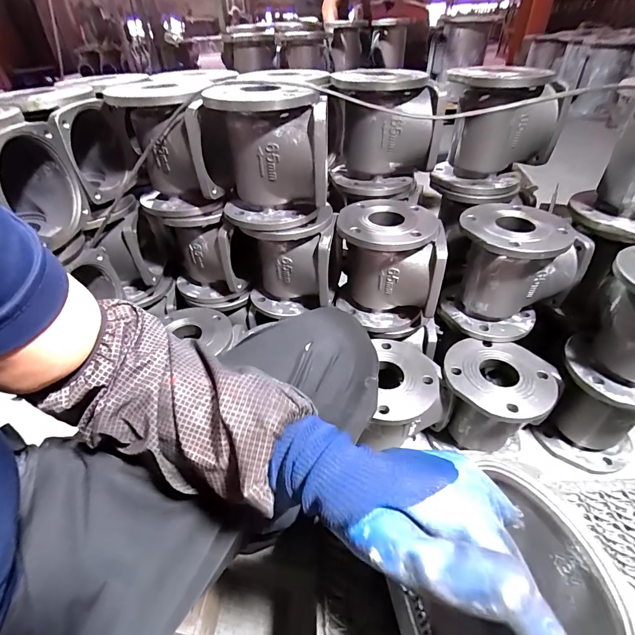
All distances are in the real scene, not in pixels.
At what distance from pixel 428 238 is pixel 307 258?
0.211 meters

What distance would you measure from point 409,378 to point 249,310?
379 mm

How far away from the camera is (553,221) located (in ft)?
2.007

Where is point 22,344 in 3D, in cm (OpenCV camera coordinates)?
(-17.3, 1.6, 21.2)

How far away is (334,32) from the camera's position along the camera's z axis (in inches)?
54.21

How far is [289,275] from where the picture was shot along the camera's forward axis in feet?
2.278

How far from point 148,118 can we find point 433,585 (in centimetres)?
70.7

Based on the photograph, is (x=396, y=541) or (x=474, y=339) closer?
(x=396, y=541)

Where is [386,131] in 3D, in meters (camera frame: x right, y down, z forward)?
(0.125, -0.335, 0.654)

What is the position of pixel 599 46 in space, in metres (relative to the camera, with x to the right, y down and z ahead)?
(1.515, -1.453, 1.945)

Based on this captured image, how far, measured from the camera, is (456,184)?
718 millimetres

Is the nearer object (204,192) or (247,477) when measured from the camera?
(247,477)

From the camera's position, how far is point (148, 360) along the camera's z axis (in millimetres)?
274

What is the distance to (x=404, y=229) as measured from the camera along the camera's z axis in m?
0.614

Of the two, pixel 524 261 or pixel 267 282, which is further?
pixel 267 282

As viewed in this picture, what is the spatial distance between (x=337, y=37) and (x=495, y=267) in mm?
1283

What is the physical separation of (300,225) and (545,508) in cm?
50.2

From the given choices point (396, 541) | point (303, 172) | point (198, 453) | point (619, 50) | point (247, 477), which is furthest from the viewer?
point (619, 50)

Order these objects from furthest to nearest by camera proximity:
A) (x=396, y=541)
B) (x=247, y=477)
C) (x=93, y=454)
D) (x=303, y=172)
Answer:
(x=303, y=172)
(x=93, y=454)
(x=247, y=477)
(x=396, y=541)

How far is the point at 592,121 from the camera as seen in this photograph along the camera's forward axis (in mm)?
2056

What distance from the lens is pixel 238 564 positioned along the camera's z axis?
59.1 cm

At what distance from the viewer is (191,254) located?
750 mm

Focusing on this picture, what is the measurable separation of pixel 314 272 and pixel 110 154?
459mm
